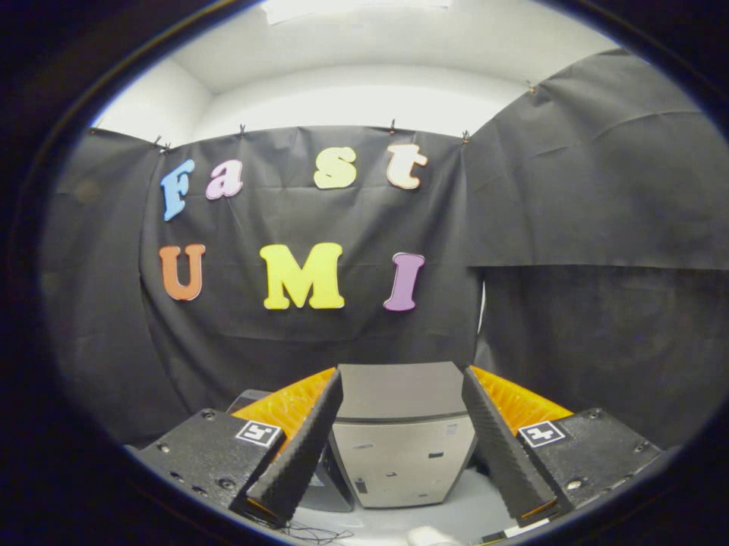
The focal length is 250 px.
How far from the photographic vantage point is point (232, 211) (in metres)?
0.489

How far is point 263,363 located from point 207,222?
414mm

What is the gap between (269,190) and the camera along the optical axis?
486 millimetres

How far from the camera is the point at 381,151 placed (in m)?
0.489

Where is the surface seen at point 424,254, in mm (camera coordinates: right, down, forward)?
(127, -46, 516)

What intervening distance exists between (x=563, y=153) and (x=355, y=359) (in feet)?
2.401

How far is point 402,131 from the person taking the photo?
0.488 metres

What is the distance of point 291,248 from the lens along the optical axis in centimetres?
49.8

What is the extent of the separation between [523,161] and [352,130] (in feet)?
1.405

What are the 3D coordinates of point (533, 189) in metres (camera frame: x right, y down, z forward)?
(0.385, -0.233, 0.440)

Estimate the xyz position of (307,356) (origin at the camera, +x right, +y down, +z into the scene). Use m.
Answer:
(-0.139, 0.219, 0.532)

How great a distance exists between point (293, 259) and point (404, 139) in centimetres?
40.1

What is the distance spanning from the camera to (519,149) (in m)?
0.455

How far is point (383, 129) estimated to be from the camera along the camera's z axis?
1.591ft

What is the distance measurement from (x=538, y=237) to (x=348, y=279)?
17.16 inches

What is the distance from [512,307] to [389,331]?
0.329 metres

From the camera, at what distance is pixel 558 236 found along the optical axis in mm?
391

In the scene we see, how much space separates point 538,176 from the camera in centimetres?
41.7
